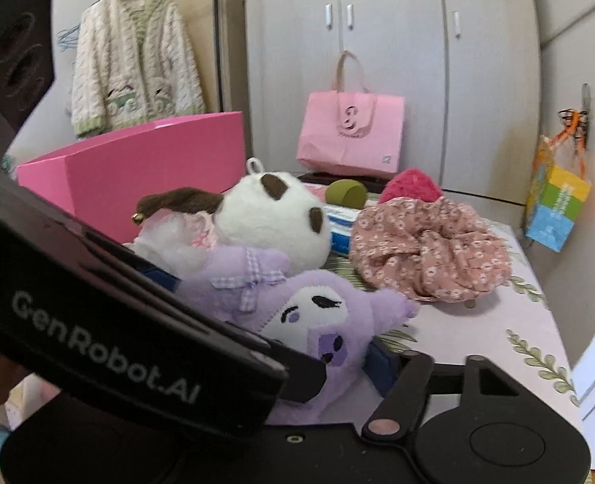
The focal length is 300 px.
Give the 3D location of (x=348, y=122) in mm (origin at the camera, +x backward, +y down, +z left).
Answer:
(-867, -367, -155)

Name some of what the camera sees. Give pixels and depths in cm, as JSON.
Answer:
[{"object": "pink bag", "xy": [350, 135], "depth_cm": 86.3}]

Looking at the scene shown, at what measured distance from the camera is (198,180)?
0.36 meters

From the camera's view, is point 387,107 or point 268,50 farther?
point 268,50

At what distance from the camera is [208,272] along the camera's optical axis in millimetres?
114

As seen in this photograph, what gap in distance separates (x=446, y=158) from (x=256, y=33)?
80.5 cm

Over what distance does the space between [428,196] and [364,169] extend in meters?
0.65

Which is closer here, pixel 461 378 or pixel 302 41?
pixel 461 378

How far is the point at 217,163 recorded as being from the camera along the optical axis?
15.24 inches

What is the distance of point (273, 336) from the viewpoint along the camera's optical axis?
4.17 inches

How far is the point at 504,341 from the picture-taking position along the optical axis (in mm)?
152

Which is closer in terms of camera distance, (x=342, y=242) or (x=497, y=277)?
(x=497, y=277)

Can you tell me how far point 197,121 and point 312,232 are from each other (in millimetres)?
241

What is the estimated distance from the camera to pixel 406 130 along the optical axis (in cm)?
90.9

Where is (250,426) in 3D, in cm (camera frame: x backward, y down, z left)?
(-5.2, 3.7, 0.9)

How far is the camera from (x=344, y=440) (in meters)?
0.05

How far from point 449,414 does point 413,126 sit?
3.292ft

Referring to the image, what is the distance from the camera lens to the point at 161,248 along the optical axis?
0.577 feet
